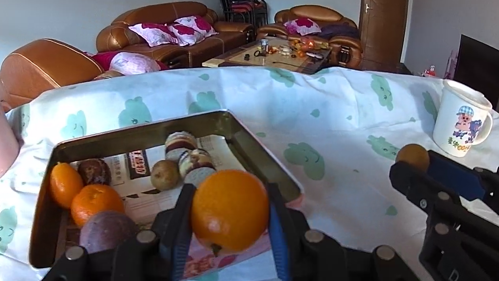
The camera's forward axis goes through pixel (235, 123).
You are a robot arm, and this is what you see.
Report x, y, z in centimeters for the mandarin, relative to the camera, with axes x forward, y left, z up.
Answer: 16.1, 10.3, -5.7
